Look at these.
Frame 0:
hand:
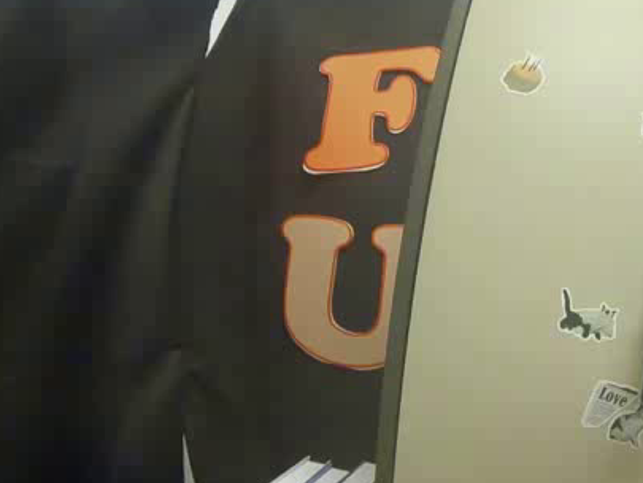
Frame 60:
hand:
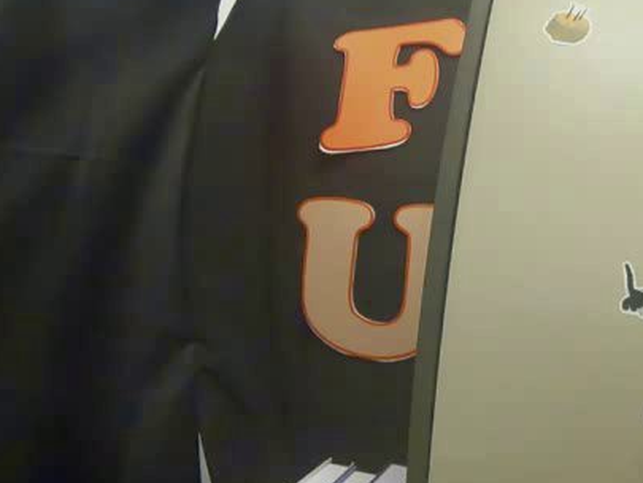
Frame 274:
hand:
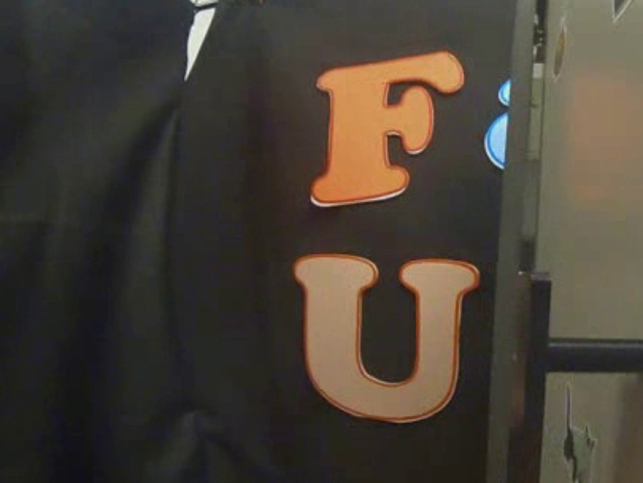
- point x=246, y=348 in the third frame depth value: 26.2 inches.
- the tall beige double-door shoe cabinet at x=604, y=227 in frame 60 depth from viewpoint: 12.7 inches.
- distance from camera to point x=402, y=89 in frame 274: 25.7 inches.
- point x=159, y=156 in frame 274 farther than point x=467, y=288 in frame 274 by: 6.0 inches.
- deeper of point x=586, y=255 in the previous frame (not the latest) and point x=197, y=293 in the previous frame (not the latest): Point x=197, y=293 in the previous frame (not the latest).
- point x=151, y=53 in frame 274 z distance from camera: 28.5 inches.
